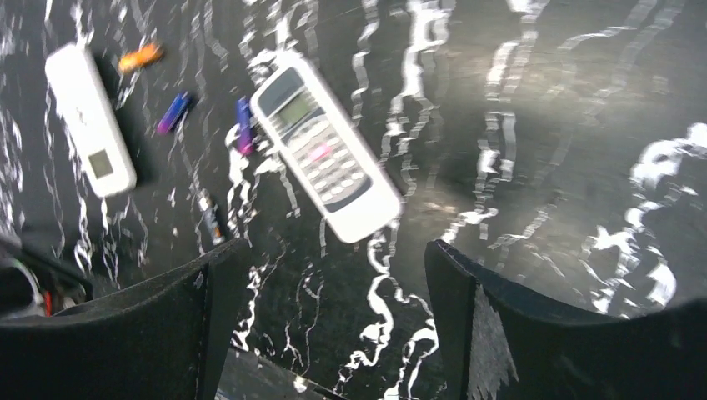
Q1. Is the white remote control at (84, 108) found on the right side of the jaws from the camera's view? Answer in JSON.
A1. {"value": false}

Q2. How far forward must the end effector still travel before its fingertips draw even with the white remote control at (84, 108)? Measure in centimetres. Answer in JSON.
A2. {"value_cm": 19.4}

